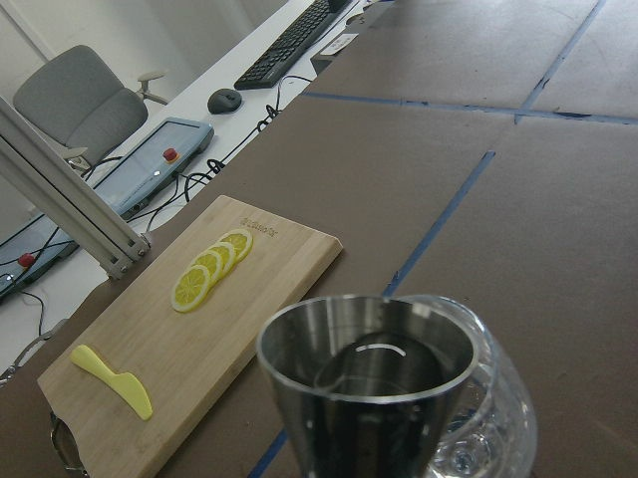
1. From this vantage point, how far off is point (512, 265) (cm)?
I'd say 41.6cm.
2. From this vantage point, how far off is point (448, 72) (cm)?
I'd say 67.5cm.
3. From this vantage point, how far off is point (602, 463) (cm)?
I'd say 29.3cm.
4. From this vantage point, how far off is point (4, 281) (cm)?
I'd say 97.5cm.
5. From this vantage point, how far off is point (30, 399) (cm)?
I'd say 56.3cm.
6. From this vantage point, how far off is point (502, 234) (cm)?
I'd say 44.3cm.
7. Distance of point (448, 72) relative to point (191, 154) (cm)?
That's roughly 60.3cm.
